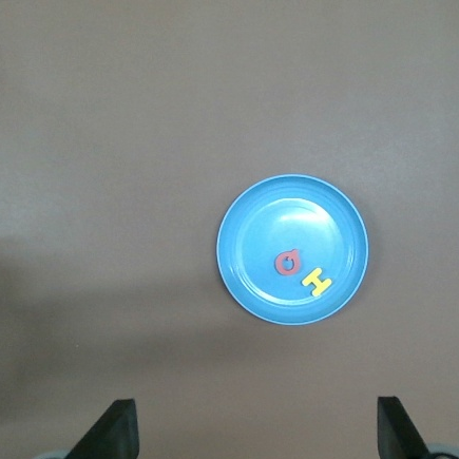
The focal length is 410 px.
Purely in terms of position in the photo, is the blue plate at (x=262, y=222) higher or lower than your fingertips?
The blue plate at (x=262, y=222) is higher in the photo.
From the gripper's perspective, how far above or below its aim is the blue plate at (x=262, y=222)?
Roughly 59 millimeters up.
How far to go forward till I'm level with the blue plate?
Close to 392 millimeters.
